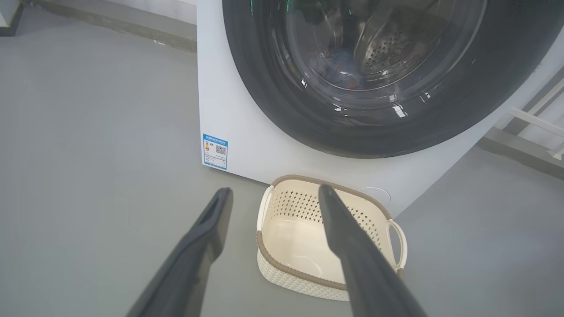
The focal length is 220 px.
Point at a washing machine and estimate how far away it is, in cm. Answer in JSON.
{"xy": [357, 88], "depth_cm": 40.8}
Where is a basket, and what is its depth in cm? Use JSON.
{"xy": [298, 262], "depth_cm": 48.0}
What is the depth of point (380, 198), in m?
0.557
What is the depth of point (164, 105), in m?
0.788
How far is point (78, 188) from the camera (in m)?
0.490
